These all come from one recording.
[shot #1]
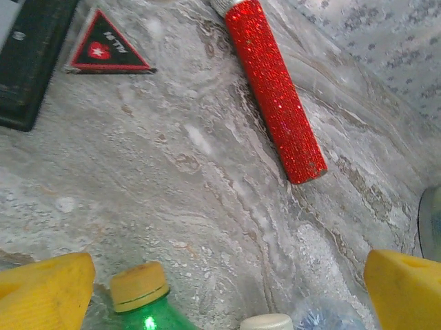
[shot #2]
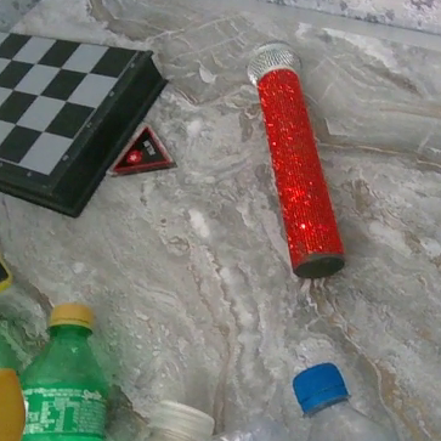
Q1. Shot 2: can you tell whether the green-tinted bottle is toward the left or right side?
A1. left

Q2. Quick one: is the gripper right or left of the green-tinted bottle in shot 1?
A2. right

